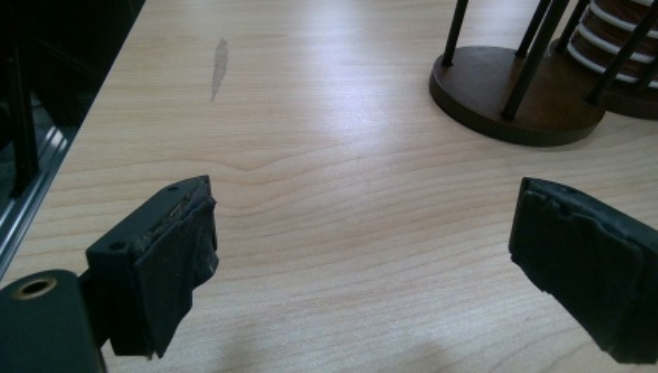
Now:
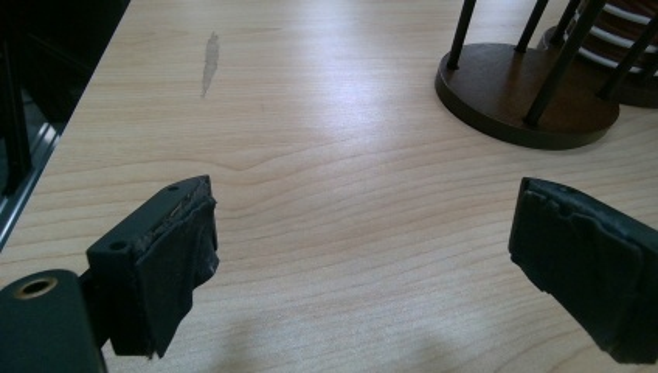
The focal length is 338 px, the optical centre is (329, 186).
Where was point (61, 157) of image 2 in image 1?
[76, 156]
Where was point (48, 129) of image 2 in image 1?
[56, 133]
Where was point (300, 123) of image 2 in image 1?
[306, 126]
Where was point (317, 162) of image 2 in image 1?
[323, 163]
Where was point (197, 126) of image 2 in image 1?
[207, 128]
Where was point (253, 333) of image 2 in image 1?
[261, 325]
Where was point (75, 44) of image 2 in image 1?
[84, 49]
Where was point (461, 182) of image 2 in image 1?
[464, 184]
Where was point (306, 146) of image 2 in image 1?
[312, 148]
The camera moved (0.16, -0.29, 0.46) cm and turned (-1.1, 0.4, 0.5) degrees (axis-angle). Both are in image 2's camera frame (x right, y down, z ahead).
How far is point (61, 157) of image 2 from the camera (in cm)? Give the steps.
Same point in image 1: (76, 156)
Lens distortion: small
Corrected for the turn = (76, 156) rotated by (1.1, -0.4, -0.5) degrees = (72, 152)
Disparity in x = 72 - 61 = 11 px
Pixels from centre = 72 - 329 = -257 px
Depth = (focal length · move right - pixels from centre · move ahead) / disparity = (338 · 0.16 - (-257) · 0.46) / 11 = (54.08 - (-118.22)) / 11 = 172.3 / 11 = 15.7 cm
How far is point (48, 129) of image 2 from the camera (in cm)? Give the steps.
Same point in image 1: (56, 133)
Lens distortion: small
Corrected for the turn = (56, 133) rotated by (1.1, -0.4, -0.5) degrees = (51, 128)
Disparity in x = 51 - 48 = 3 px, too small to triangulate
Depth by eye ≈ 98.9 cm
